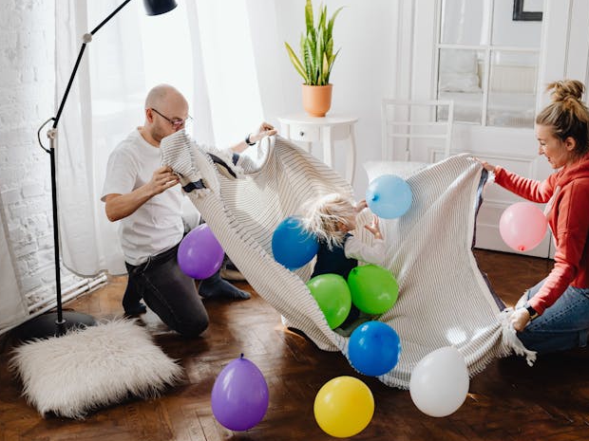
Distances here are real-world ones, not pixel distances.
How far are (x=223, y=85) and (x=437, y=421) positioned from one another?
2.49 meters

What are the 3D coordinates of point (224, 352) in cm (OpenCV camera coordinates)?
(-28, 53, 299)

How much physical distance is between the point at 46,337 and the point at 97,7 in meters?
1.47

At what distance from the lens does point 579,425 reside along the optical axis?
244 cm

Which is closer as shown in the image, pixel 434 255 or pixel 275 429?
pixel 275 429

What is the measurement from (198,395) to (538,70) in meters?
2.56

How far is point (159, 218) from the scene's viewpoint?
10.4 ft

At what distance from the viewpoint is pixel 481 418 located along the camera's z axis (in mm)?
2482

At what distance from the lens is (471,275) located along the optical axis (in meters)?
2.80

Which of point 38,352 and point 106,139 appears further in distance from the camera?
point 106,139

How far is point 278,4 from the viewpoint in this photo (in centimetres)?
465

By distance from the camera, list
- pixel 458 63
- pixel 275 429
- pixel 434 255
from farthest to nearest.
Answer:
pixel 458 63
pixel 434 255
pixel 275 429

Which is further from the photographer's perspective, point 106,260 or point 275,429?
point 106,260

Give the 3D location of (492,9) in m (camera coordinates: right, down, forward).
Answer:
(1.08, -1.15, 4.00)

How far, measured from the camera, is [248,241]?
264 cm

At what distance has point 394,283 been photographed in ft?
9.15

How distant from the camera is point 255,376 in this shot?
2312mm

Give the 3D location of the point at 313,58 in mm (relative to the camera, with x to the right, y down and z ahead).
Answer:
(104, -906, 4109)

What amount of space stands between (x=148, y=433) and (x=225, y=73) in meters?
2.44

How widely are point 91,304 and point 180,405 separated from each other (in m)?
1.09

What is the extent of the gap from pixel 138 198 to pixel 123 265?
838mm

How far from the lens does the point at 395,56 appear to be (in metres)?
4.34

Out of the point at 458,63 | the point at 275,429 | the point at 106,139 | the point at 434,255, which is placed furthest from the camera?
the point at 458,63
